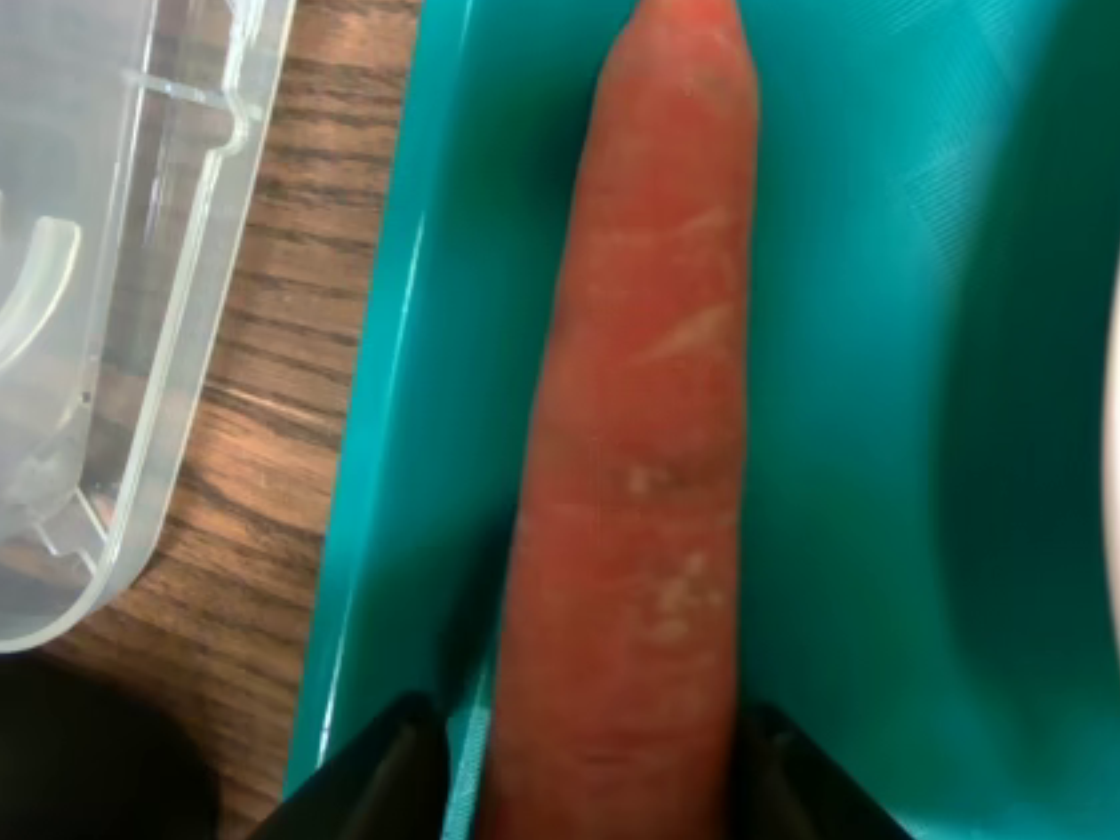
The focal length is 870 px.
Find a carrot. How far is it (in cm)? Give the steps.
Position in the image: (614, 705)
Edges: (532, 426), (743, 435)
Span in pixels = sqrt((743 - 532)^2 + (435 - 426)^2) = 211 px
True span ≈ 2.0 cm
Depth = focal length * true span / span in pixels = 870 * 2.0 / 211 = 8.2 cm
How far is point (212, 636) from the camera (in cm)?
11.4
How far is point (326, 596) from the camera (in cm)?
9.0
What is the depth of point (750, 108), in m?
0.080
